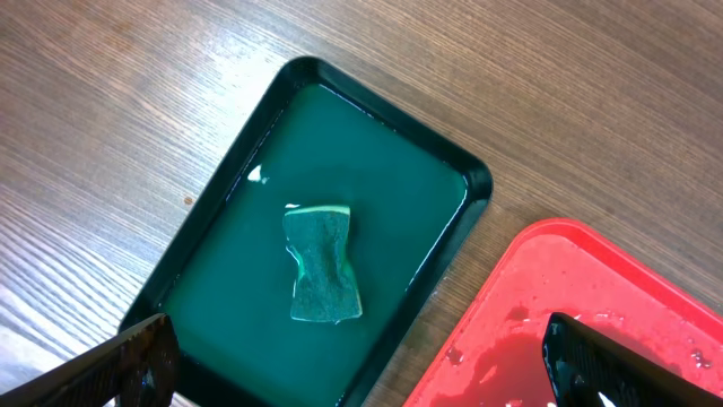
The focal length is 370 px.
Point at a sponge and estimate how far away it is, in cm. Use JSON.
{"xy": [324, 301], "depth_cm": 29.1}
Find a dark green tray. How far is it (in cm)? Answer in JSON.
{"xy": [330, 148], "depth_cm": 31.5}
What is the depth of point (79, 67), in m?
0.312
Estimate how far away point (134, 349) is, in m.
0.078
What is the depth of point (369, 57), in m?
0.321
